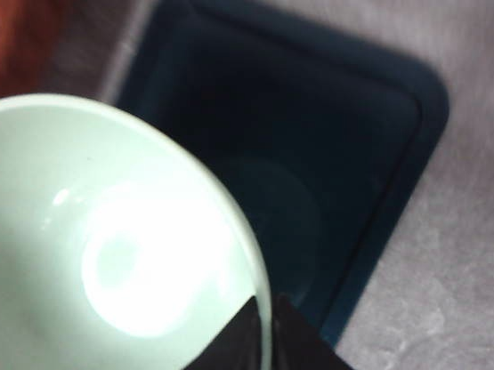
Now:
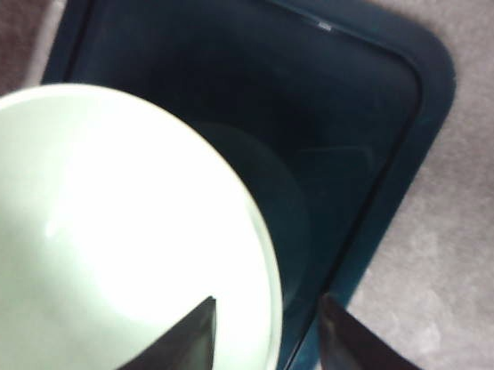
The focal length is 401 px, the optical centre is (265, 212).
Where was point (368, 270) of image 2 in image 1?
[380, 262]
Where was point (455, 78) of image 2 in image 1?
[449, 103]
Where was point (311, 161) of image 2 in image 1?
[331, 170]
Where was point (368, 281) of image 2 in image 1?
[380, 271]
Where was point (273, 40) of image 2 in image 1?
[300, 74]
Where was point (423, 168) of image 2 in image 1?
[425, 175]
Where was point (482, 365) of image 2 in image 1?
[482, 344]
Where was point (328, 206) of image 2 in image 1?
[346, 208]
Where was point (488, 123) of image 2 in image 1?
[478, 138]
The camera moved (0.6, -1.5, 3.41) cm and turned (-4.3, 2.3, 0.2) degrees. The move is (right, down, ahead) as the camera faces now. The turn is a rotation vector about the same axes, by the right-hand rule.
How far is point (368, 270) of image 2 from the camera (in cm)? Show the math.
In image 1: (380, 262)
Lens distortion: small
Corrected for the turn = (380, 262) rotated by (4.3, -2.3, -0.2) degrees = (362, 231)
Parallax in y = 231 − 270 = -39 px
Pixels from centre = 231 − 212 = 19 px
Depth = (focal length × move down − pixels from centre × move ahead) / parallax = (401 × (-1.5) − 19 × 3.41) / (-39) = (-601.5 − 64.79) / (-39) = -666.29 / (-39) = 17.1 cm
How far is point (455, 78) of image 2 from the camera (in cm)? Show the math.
In image 1: (449, 103)
Lens distortion: small
Corrected for the turn = (449, 103) rotated by (4.3, -2.3, -0.2) degrees = (433, 72)
Parallax in x = 433 − 455 = -22 px
Pixels from centre = 433 − 265 = 168 px
Depth = (focal length × move right − pixels from centre × move ahead) / parallax = (401 × 0.6 − 168 × 3.41) / (-22) = (240.6 − 572.88) / (-22) = -332.28 / (-22) = 15.1 cm
